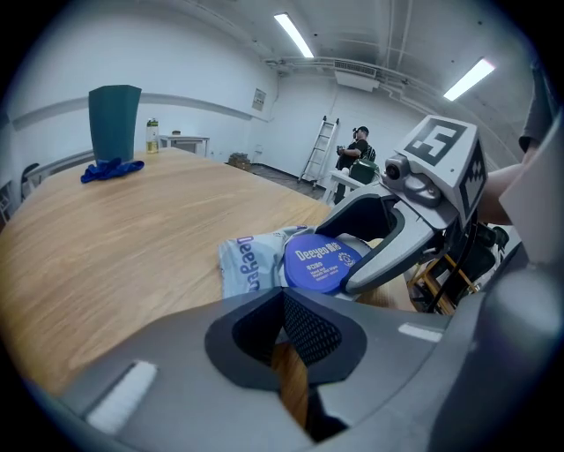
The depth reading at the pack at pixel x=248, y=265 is 4.3 inches.
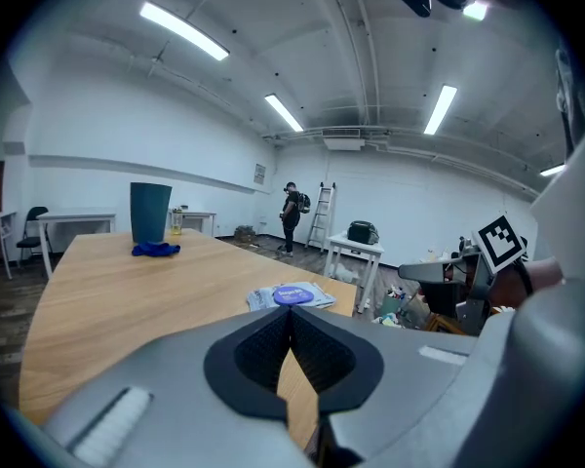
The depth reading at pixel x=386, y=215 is 126.1 inches.
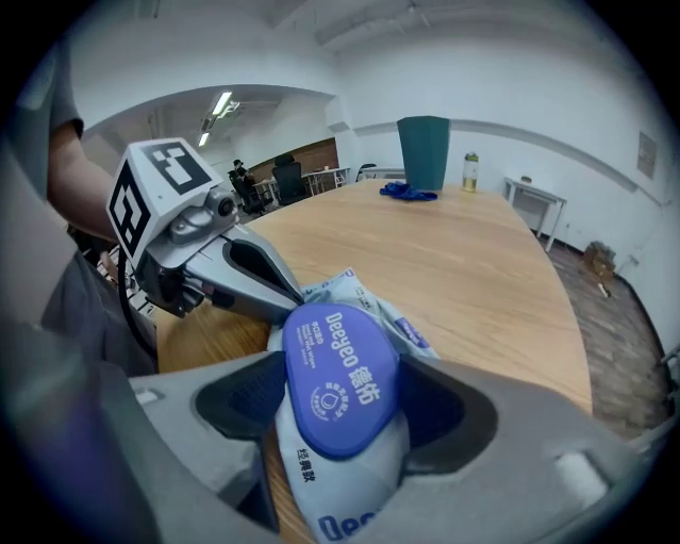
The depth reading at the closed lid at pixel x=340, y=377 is 3.3 inches.
